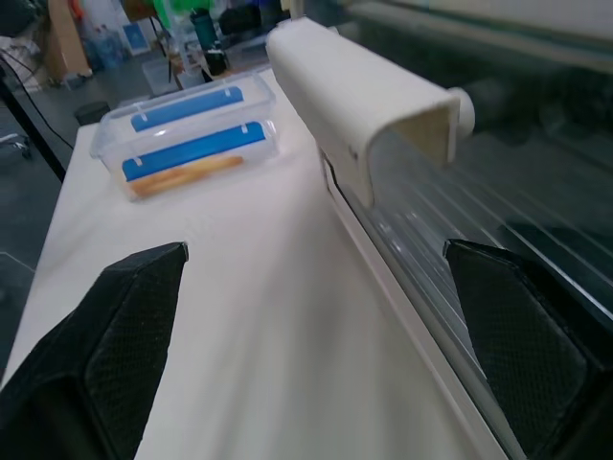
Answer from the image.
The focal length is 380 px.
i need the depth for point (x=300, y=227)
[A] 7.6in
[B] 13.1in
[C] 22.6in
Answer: B
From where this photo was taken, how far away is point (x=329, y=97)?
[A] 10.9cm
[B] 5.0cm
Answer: A
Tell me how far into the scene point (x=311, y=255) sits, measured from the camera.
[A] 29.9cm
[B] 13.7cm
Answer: A
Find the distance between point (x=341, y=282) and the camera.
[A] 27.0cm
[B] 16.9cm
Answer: A
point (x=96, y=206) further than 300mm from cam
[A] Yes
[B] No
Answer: A
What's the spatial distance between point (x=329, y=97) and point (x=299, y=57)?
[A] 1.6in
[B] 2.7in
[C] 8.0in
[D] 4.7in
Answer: A
